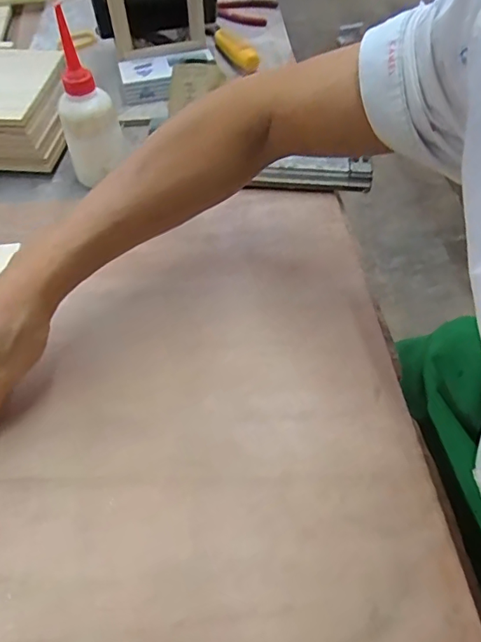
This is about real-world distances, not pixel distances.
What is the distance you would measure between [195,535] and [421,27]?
1.090 feet

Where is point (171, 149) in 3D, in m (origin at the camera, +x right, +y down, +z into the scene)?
(-0.049, -0.121, 0.343)

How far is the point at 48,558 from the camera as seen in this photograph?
0.304 meters

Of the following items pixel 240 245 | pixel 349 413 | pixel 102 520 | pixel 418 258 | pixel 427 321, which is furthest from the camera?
pixel 418 258

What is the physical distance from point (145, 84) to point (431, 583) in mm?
626

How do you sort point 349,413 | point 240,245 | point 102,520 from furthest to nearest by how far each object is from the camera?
point 240,245 → point 349,413 → point 102,520

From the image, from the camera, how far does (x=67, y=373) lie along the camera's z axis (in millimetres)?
385

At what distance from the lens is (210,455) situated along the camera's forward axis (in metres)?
0.347

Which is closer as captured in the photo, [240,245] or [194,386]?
[194,386]

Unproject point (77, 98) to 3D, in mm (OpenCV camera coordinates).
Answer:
(-162, -221, 481)

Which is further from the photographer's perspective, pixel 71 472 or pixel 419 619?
pixel 71 472

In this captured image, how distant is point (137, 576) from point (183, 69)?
20.07 inches

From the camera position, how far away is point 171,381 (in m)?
0.389

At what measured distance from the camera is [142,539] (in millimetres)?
311

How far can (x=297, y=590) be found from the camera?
293mm

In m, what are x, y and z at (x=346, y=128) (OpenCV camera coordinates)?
(0.069, -0.125, 0.314)

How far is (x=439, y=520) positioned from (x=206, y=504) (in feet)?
0.504

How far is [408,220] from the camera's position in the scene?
157.5 centimetres

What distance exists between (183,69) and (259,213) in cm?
19.7

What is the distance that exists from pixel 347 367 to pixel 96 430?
20.2 cm

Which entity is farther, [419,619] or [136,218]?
[136,218]

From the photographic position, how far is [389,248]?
1.491m

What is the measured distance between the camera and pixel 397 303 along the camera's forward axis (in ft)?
4.382
